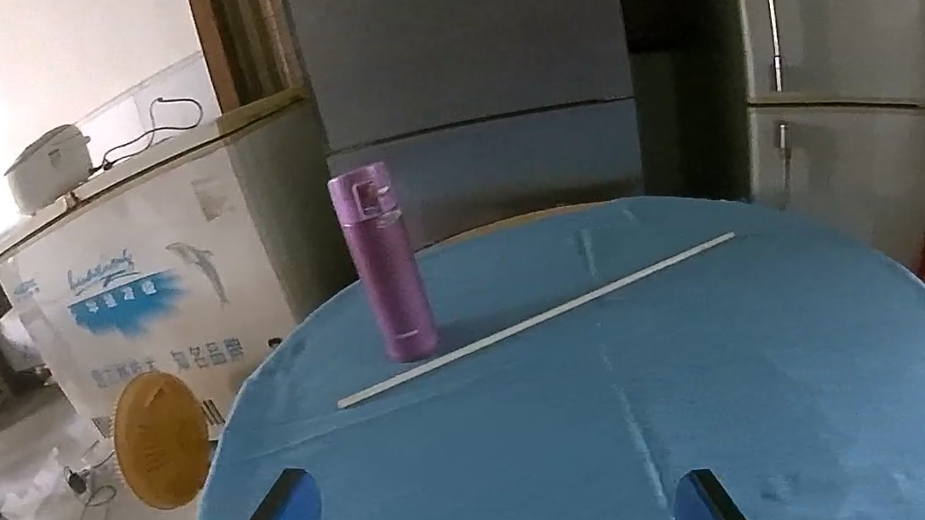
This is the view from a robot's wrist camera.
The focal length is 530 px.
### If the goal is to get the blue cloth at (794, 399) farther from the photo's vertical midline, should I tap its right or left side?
Left.

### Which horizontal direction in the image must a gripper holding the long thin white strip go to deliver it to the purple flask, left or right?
Left.

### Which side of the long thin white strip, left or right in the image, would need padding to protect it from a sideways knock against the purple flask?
Left.

